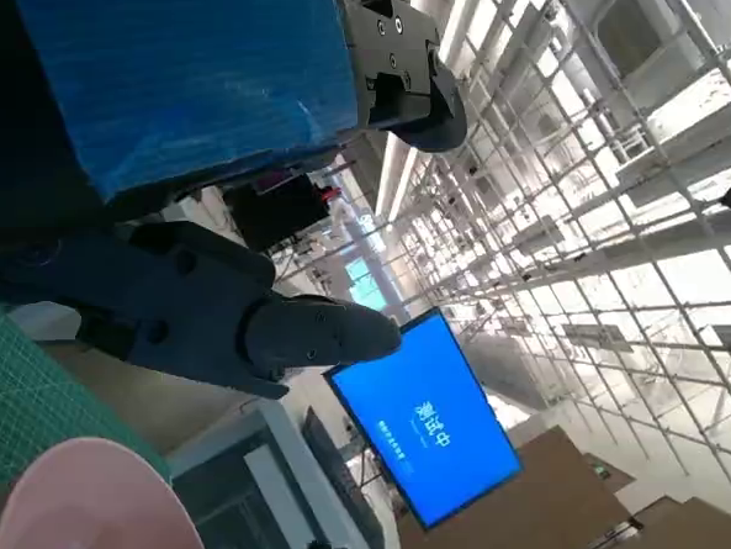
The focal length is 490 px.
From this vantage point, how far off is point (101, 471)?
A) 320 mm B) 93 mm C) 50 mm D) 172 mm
A
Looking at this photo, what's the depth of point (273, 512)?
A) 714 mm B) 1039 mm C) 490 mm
B
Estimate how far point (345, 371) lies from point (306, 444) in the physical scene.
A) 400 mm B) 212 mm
B
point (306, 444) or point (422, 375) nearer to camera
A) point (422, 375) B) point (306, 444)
B
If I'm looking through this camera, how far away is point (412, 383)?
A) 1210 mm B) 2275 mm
A
